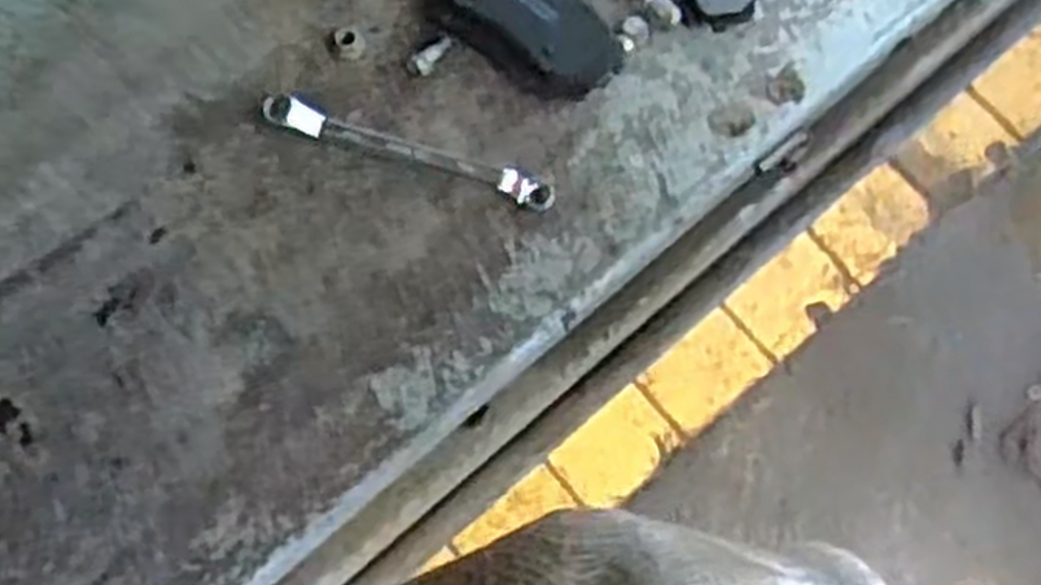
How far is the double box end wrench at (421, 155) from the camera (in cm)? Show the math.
Opposite edges: (260, 104), (555, 201)
Actual size across the line of sight ~ 20.1 cm
Apparent size = sqrt((555 - 260)**2 + (201 - 104)**2) = 311 px
Focal length ~ 1150 px
Distance = focal length * actual size / apparent size = 1150 * 20.1 / 311 = 74.3 cm
